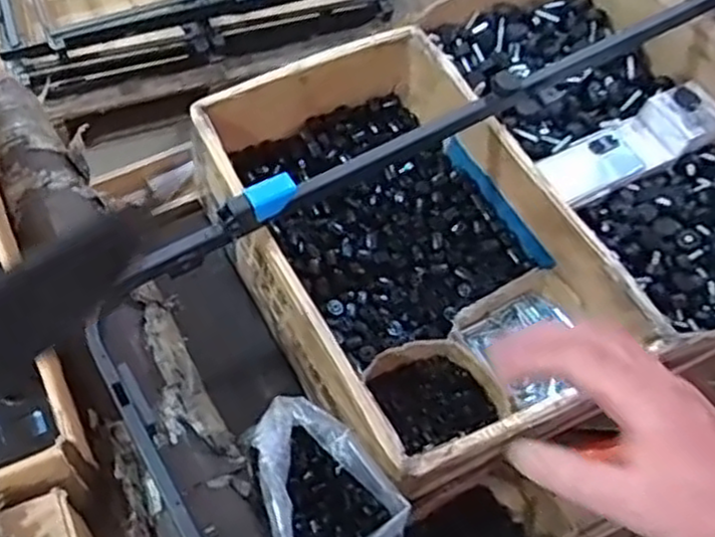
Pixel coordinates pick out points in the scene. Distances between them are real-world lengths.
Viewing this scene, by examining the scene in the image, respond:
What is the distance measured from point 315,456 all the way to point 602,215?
51.8 centimetres

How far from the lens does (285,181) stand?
0.797 metres

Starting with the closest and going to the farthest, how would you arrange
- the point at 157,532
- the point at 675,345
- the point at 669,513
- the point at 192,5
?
the point at 669,513 < the point at 157,532 < the point at 675,345 < the point at 192,5

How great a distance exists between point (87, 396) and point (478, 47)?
78.9cm

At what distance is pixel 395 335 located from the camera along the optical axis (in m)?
0.976

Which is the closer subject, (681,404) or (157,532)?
(681,404)

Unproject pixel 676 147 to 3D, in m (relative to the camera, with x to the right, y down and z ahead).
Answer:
(0.408, -0.160, 1.100)

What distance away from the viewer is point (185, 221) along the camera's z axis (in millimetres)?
1043

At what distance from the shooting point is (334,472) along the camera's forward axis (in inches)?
31.17

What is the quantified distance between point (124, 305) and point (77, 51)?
120.3 centimetres

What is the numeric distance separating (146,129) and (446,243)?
3.800ft

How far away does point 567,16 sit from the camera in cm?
120.8

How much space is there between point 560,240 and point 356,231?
9.86 inches

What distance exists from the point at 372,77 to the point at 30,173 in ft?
1.640

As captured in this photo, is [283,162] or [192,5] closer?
[283,162]

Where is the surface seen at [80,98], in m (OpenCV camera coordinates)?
(-0.703, -0.436, 1.805)

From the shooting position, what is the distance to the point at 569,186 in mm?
1130

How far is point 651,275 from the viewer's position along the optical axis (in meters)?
1.012

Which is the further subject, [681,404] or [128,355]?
[128,355]

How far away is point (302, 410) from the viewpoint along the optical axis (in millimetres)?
774

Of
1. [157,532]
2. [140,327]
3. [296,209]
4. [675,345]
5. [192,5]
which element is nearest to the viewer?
[157,532]

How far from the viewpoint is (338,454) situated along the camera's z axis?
0.776 m

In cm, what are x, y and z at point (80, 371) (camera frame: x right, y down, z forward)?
(-27.8, 10.4, 71.3)
